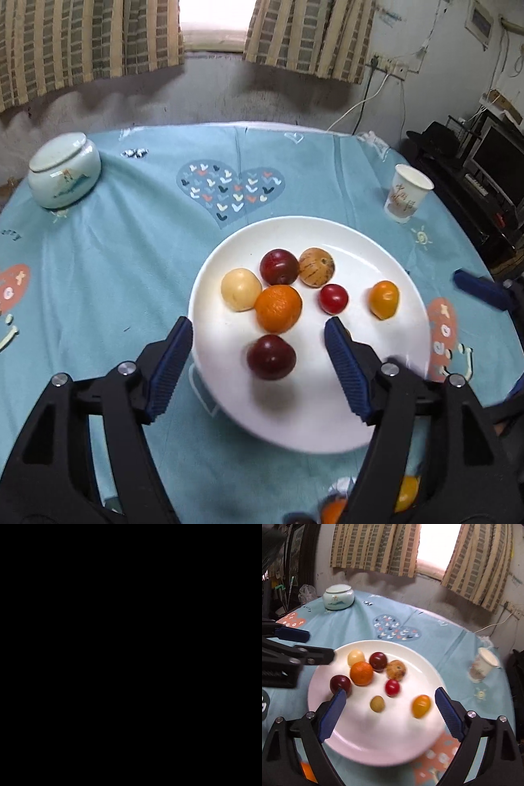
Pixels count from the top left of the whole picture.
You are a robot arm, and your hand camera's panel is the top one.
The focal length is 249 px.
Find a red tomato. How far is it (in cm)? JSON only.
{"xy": [333, 298], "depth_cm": 23.7}
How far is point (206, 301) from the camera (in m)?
0.220
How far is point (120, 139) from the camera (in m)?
0.413
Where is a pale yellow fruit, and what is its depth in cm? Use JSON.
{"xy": [240, 289], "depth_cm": 22.2}
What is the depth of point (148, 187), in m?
0.333
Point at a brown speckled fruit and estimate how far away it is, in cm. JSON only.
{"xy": [317, 267], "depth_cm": 24.8}
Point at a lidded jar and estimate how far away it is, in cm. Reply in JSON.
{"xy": [64, 176], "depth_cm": 26.5}
